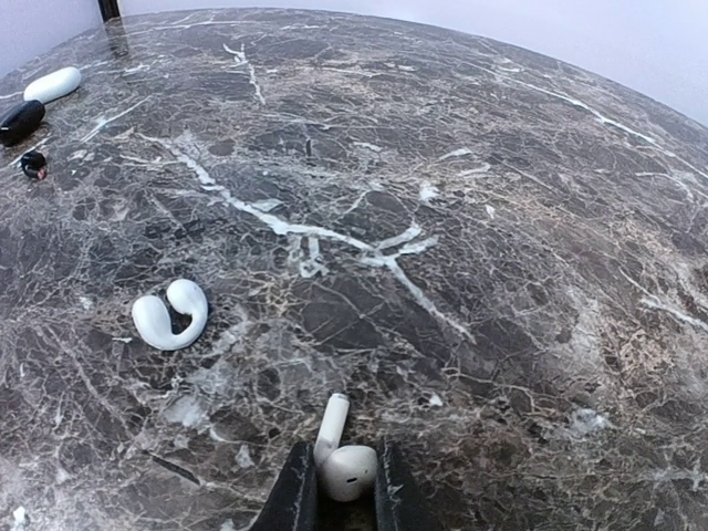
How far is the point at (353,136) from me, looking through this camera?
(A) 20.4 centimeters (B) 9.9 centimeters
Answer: (A)
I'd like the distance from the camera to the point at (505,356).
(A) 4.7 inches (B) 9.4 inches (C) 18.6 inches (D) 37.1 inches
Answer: (A)
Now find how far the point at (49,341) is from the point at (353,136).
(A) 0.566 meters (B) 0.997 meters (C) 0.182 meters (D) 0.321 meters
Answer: (C)
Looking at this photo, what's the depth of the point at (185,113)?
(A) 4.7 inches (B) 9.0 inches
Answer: (B)
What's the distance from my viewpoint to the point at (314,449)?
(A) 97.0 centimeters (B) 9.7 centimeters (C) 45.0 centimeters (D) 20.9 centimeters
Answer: (B)
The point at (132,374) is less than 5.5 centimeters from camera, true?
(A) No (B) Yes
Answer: (A)
